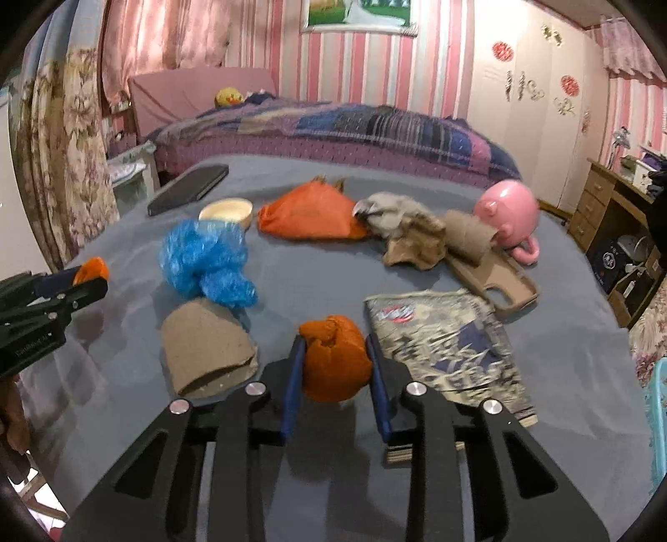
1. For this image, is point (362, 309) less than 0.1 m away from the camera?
no
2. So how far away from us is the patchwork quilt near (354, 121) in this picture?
approx. 0.972 m
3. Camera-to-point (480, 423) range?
approx. 0.058 m
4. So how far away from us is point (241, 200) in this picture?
approx. 0.277 m
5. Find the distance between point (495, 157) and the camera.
approx. 0.813 m
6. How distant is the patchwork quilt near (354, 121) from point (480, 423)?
approx. 1.154 m
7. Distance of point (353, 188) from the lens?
approx. 0.315 m
